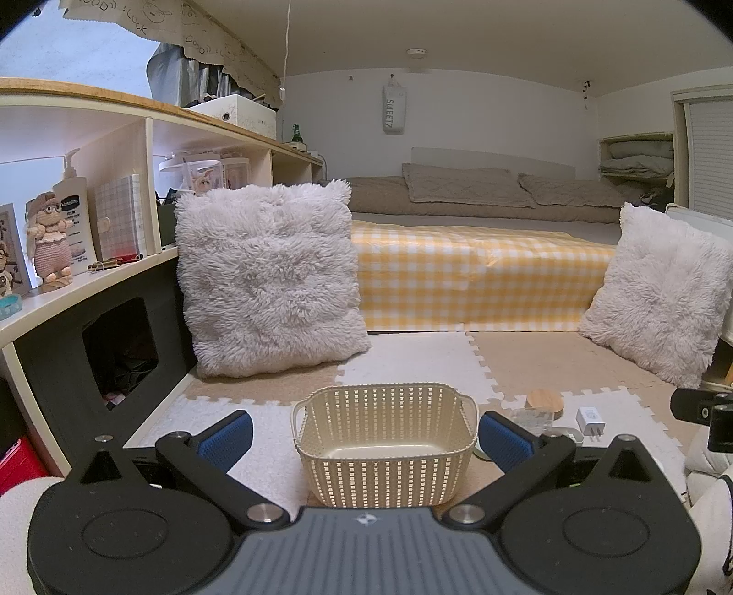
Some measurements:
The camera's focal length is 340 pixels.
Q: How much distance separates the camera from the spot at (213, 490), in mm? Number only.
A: 66
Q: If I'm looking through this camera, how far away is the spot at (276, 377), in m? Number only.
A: 0.646
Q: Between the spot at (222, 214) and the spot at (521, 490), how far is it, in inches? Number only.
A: 25.3
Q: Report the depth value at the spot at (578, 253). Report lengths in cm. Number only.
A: 70.5
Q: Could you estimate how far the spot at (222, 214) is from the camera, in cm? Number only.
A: 57.2
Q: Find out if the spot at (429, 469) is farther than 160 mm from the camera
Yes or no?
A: yes
